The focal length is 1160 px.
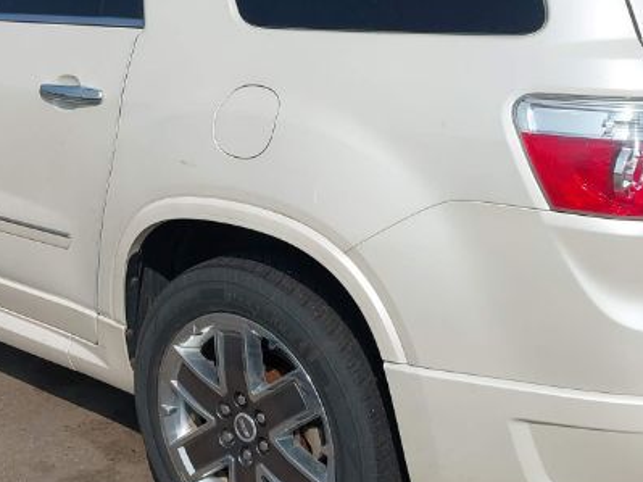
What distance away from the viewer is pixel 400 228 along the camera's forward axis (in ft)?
8.24

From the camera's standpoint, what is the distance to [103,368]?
3.41m

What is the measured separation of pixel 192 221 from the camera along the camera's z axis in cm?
306

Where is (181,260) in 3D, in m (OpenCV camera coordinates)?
(-0.39, 0.05, 3.24)

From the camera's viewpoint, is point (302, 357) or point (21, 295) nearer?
point (302, 357)

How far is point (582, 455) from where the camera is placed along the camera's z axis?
2.47 m

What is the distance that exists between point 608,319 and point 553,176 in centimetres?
31

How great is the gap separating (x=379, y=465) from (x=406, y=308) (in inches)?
16.3

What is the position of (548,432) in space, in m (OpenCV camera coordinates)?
(0.48, 0.40, 2.48)

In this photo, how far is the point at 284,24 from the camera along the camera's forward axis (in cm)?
280

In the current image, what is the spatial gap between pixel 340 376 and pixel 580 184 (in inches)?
28.9

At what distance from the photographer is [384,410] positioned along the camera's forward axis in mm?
2723

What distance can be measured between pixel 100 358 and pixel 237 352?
2.05ft

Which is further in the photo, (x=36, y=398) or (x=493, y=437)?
(x=36, y=398)

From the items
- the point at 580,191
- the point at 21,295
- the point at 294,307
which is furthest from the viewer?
the point at 21,295

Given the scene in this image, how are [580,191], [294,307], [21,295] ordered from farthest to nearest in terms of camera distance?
[21,295] > [294,307] > [580,191]

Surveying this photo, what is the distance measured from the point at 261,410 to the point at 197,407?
0.23 meters

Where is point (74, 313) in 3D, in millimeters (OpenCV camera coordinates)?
(-726, 213, 3399)

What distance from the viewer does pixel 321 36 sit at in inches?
107

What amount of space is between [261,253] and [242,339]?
0.22 metres

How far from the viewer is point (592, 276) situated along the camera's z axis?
92.3 inches

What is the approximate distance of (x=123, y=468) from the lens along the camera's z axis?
3.62 meters

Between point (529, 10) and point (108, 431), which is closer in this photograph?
point (529, 10)
